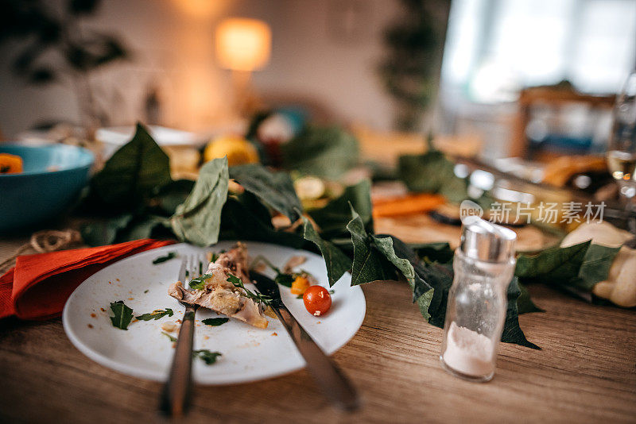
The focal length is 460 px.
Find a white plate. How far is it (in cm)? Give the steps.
Pixel: (224, 339)
Opposite edges: (62, 318), (360, 322)
Span in the image = √((360 − 62)² + (322 − 318)²) = 298 px
Actual span ≈ 26.0 cm
Depth = focal length × actual span ÷ span in the image = 460 × 26.0 ÷ 298 = 40.1 cm
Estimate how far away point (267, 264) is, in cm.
55.1
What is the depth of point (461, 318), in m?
0.391
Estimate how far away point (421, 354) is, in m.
0.413
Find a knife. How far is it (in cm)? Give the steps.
Pixel: (310, 350)
Opposite edges: (253, 271), (353, 409)
Span in the image = √((353 − 253)² + (409 − 271)²) = 170 px
Actual span ≈ 12.4 cm
Depth = focal length × actual span ÷ span in the image = 460 × 12.4 ÷ 170 = 33.6 cm
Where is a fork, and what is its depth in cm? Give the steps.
Pixel: (183, 347)
Opposite edges: (173, 415), (195, 255)
Span in the image = √((195 − 173)² + (415 − 255)²) = 162 px
Actual span ≈ 11.3 cm
Depth = focal length × actual span ÷ span in the image = 460 × 11.3 ÷ 162 = 32.1 cm
